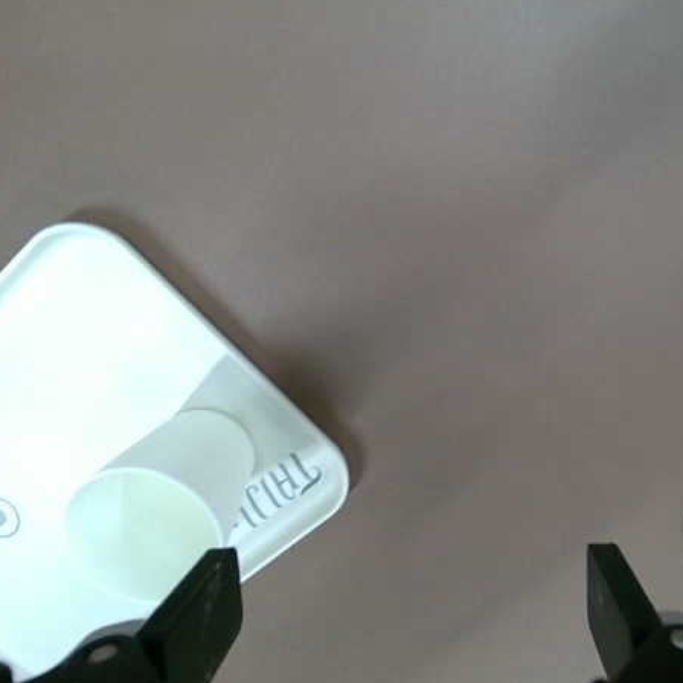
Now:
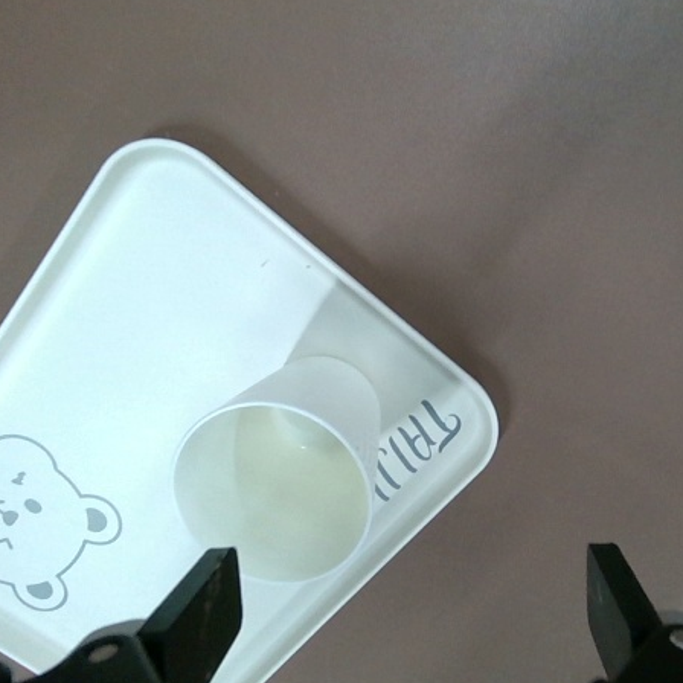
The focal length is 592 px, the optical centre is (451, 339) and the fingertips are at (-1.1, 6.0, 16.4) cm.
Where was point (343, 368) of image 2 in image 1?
[225, 422]
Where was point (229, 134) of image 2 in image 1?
[144, 221]
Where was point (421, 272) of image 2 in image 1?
[300, 353]
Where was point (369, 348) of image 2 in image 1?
[250, 406]
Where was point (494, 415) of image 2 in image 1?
[346, 473]
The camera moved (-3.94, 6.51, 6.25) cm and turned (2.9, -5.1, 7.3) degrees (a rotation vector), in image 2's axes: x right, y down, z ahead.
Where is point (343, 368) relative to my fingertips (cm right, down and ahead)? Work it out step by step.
Same point in image 1: (225, 422)
Lens distortion: small
Corrected for the turn = (225, 422) rotated by (-2.9, 5.1, -7.3) degrees = (295, 474)
Disparity in y = 474 - 368 = 106 px
Pixels from centre = 474 - 339 = 135 px
Depth = (focal length * move down - pixels from centre * move ahead) / disparity = (592 * 6.51 - 135 * 6.25) / 106 = (3853.92 - 843.75) / 106 = 3010.17 / 106 = 28.4 cm
Right of the camera = (x - centre x) * depth / focal length = (343 - 451) * 28.4 / 592 = -5.2 cm
Down from the camera = (y - centre y) * depth / focal length = (368 - 339) * 28.4 / 592 = 1.4 cm
From the fingertips = (right, down, depth) - fingertips = (-5.2, 1.4, 28.4) - (-1.1, 6.0, 16.4) = (-4.1, -4.6, 12.0) cm
Is that point where the fingertips would close? no
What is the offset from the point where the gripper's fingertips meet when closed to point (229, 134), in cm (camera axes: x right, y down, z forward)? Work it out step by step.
Same point in image 1: (144, 221)
Lens distortion: small
Corrected for the turn = (144, 221) rotated by (-2.9, 5.1, -7.3) degrees = (200, 291)
Disparity in y = 291 - 134 = 157 px
Pixels from centre = 291 - 339 = -48 px
Depth = (focal length * move down - pixels from centre * move ahead) / disparity = (592 * 6.51 - (-48) * 6.25) / 157 = (3853.92 - (-300)) / 157 = 4153.92 / 157 = 26.5 cm
Right of the camera = (x - centre x) * depth / focal length = (229 - 451) * 26.5 / 592 = -9.9 cm
Down from the camera = (y - centre y) * depth / focal length = (134 - 339) * 26.5 / 592 = -9.2 cm
From the fingertips = (right, down, depth) - fingertips = (-9.9, -9.2, 26.5) - (-1.1, 6.0, 16.4) = (-8.8, -15.2, 10.1) cm
Is that point where the fingertips would close? no
